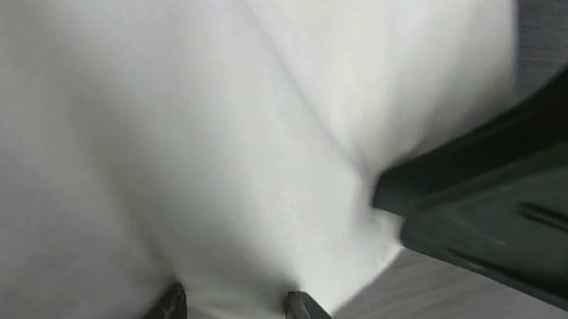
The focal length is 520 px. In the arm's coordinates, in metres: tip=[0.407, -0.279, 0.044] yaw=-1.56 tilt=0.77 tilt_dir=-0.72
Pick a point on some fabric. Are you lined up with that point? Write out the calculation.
Fabric: pixel (89, 114)
Where the gripper would land, going straight down: (200, 272)
Error right in the picture ~ -0.030 m
Error up in the picture ~ 0.051 m
Picture right, in the arm's axes = (cos(yaw), sin(yaw)) = (cos(-1.56), sin(-1.56)) = (0.011, -1.000)
Picture up, in the arm's axes = (-sin(yaw), cos(yaw)) = (1.000, 0.011)
Move = error right * picture right + error up * picture up = -0.030 * (0.011, -1.000) + 0.051 * (1.000, 0.011) = (0.051, 0.031) m
Target = tip + move = (0.407, -0.279) + (0.051, 0.031) = (0.458, -0.248) m
Length of the move = sqrt(0.051**2 + 0.031**2) = 0.060 m
Lined up (within 0.02 m)? 0.060 >= 0.02, so no
